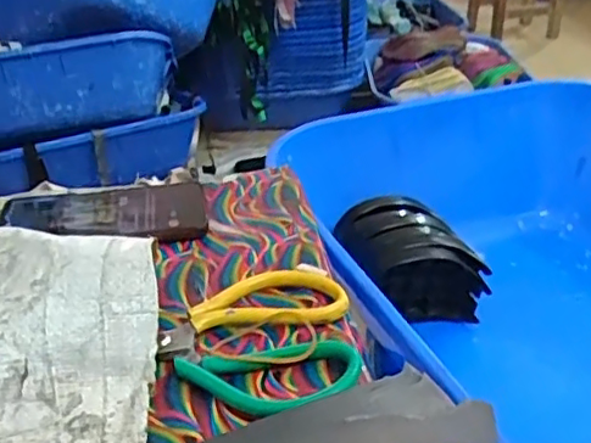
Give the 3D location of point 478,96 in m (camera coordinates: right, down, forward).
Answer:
(0.237, -0.162, 0.916)

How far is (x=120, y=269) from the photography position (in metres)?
0.427

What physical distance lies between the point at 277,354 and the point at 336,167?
467 millimetres

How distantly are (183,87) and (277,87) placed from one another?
16.31 inches

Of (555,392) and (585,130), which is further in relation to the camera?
(585,130)

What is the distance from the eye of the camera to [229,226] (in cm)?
55.7

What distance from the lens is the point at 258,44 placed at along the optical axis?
2.090 m

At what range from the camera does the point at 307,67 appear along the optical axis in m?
2.315

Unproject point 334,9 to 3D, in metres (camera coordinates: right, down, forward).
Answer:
(0.124, -0.680, 2.246)

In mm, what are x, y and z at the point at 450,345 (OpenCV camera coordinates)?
(170, 136, 776)

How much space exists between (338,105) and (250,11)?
507mm

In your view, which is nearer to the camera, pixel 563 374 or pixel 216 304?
pixel 216 304

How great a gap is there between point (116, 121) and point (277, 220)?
1143mm

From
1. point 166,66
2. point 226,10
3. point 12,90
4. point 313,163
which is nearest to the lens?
point 313,163

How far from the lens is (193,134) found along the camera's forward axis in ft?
6.012

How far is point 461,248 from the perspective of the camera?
759 millimetres

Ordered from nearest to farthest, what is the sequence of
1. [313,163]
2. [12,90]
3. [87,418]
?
[87,418], [313,163], [12,90]

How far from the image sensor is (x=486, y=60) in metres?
2.606

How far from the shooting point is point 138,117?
1.660m

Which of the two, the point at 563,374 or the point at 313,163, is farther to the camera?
the point at 313,163

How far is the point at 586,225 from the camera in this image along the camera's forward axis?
0.914 metres

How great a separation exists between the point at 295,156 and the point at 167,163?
3.665 feet

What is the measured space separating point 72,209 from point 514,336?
51.5 cm
